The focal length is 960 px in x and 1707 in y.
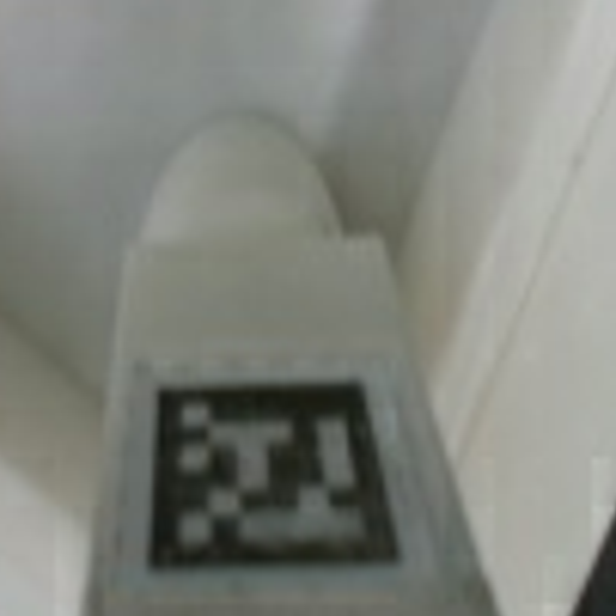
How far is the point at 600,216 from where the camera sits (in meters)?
0.123

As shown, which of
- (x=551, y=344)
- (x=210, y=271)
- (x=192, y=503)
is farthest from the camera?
(x=551, y=344)

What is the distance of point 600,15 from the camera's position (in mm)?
119

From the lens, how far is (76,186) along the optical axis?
14.0 cm

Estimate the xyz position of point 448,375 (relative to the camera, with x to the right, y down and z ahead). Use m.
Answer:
(0.018, 0.005, 0.125)

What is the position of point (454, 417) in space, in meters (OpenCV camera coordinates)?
(0.019, 0.008, 0.126)

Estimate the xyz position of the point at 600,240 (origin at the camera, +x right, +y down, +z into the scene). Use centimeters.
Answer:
(3.6, -0.5, 12.4)

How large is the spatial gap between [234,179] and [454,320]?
3.0cm

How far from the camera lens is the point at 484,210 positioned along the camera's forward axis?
0.125m

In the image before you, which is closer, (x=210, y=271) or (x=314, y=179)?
(x=210, y=271)

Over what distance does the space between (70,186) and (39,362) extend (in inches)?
0.62

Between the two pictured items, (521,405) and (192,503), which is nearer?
(192,503)

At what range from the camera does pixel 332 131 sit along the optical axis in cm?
14.4

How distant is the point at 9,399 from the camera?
129 mm

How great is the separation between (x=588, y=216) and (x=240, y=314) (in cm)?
4.9

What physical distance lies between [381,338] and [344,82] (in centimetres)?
5.2

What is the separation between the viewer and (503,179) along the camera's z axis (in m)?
0.123

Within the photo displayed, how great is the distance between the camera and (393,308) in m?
0.100

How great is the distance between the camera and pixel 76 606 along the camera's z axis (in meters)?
0.124

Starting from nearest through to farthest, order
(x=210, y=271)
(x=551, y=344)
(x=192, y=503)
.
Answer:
(x=192, y=503) → (x=210, y=271) → (x=551, y=344)

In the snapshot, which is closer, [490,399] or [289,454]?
[289,454]

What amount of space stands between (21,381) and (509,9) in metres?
0.075
